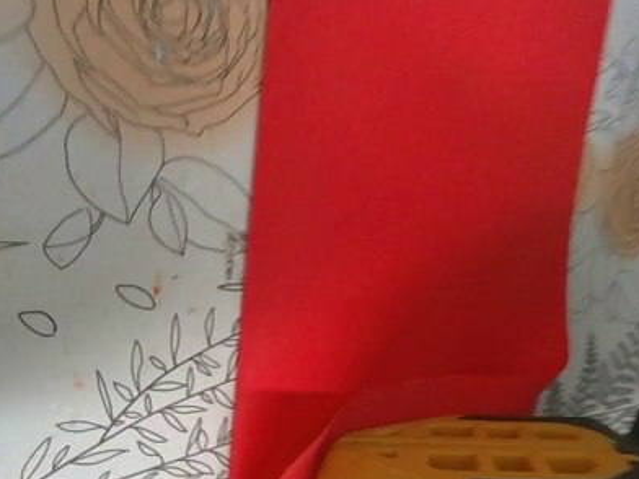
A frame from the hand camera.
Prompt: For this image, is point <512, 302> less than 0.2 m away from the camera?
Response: Yes.

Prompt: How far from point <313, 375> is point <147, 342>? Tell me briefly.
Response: About 0.037 m apart.

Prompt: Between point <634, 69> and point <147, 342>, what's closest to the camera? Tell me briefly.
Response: Point <147, 342> is closest.

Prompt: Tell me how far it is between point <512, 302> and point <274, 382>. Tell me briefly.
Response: That's roughly 0.069 m.

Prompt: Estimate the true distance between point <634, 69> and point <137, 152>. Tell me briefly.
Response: It's about 0.140 m.

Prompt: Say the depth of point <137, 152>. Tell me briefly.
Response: It's roughly 0.110 m from the lens.

